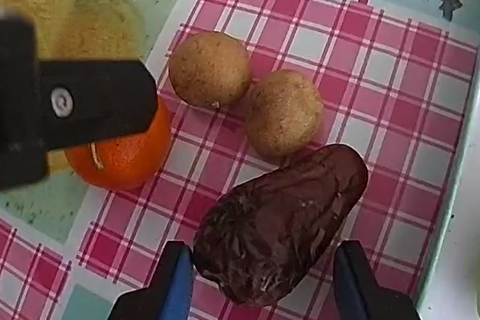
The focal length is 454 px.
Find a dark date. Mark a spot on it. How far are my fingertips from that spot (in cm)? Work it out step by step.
Where the fingertips would meet: at (264, 263), depth ≈ 12.9 cm
Dark date: at (281, 223), depth ≈ 11.5 cm
Ahead = object depth − fingertip depth = 11.5 − 12.9 = -1.4 cm
Right of the fingertips ≈ 0.4 cm
Down from the fingertips ≈ -1.5 cm
Total distance = √(ahead² + right² + down²) = √((-1.4)² + 0.4² + (-1.5)²) = 2.1 cm
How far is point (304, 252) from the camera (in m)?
0.117
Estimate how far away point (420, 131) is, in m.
0.142
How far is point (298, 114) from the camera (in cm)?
13.0
